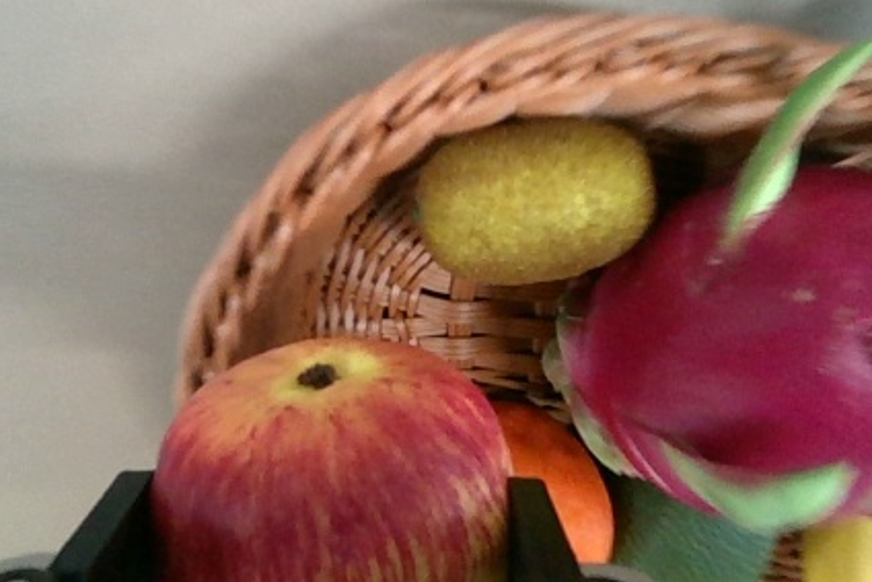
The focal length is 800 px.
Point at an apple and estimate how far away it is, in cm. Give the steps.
Position in the image: (330, 480)
Edge pixels: (155, 532), (505, 528)
Apparent size = sqrt((505 - 155)**2 + (532 - 528)**2) = 350 px
Physical size ~ 5.9 cm
Depth = focal length * physical size / apparent size = 800 * 5.9 / 350 = 13.5 cm
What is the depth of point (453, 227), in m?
0.214
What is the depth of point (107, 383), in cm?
30.9
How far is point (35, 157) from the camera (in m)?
0.270
